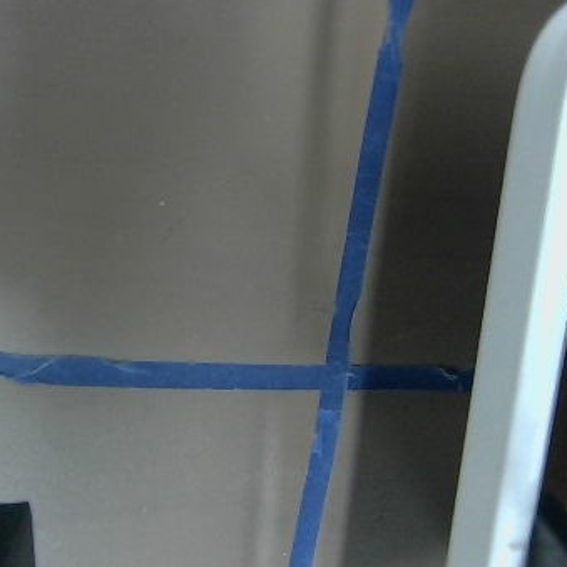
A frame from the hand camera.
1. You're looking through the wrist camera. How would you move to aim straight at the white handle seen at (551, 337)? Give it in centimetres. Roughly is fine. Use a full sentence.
The in-plane displacement between the gripper axis and the white handle seen at (551, 337) amounts to 5 centimeters right and 4 centimeters up.
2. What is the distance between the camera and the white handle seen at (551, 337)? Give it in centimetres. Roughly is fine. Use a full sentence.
The white handle seen at (551, 337) has a depth from the camera of 15 centimeters.
